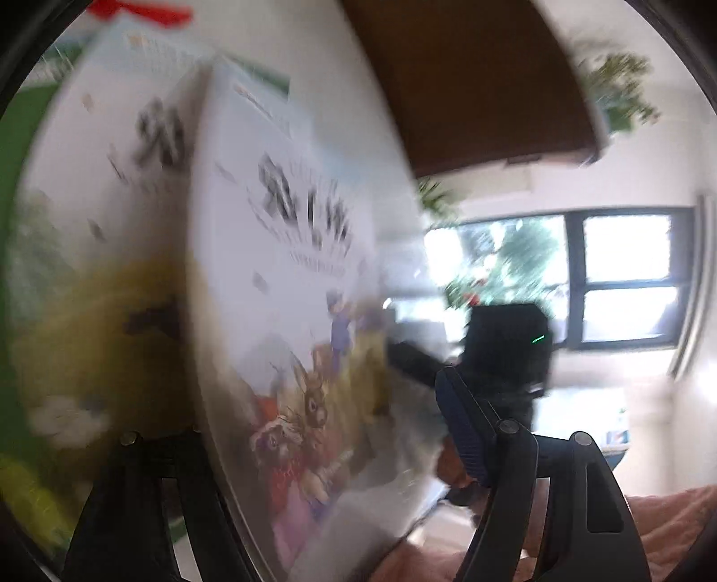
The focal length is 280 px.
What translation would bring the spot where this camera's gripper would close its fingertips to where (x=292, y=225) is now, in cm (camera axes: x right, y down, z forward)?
(-3.5, -7.5, 1.8)

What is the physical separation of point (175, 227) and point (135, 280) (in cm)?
2.7

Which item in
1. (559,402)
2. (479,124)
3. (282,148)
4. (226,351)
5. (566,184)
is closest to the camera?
(226,351)

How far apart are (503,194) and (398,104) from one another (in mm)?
1514

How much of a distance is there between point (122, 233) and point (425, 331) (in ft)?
1.024

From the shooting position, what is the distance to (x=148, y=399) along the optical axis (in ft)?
0.239

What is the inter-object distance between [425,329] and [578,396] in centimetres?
208.8

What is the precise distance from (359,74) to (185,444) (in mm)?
355

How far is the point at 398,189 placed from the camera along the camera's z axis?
29.1 cm

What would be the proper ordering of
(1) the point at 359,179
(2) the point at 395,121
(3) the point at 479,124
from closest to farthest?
(1) the point at 359,179
(3) the point at 479,124
(2) the point at 395,121

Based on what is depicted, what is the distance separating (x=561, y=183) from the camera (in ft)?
3.981

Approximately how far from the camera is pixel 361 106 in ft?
0.779

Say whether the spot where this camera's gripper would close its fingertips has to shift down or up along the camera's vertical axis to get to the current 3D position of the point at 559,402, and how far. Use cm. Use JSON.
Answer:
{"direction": "down", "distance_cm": 75.0}

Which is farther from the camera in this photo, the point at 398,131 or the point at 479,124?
the point at 398,131

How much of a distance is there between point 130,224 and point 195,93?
0.235 ft

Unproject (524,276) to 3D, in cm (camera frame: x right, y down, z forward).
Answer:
(120.4, -15.1, 169.1)

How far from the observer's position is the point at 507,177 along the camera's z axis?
138.5 centimetres

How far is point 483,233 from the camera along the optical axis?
68.68 inches

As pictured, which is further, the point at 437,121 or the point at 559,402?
the point at 559,402

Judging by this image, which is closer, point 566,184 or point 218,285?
point 218,285

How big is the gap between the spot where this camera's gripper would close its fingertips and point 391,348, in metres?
0.113

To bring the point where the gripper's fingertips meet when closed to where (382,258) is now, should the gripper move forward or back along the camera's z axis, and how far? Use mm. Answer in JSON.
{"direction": "forward", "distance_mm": 111}

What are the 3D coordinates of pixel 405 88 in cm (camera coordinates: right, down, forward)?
(6.7, -28.0, 28.7)

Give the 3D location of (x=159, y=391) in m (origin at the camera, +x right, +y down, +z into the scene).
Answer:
(-0.071, 0.034, 0.077)

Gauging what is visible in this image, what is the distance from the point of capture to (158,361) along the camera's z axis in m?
0.079

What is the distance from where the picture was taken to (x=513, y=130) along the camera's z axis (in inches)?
9.59

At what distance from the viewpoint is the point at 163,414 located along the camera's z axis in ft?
0.251
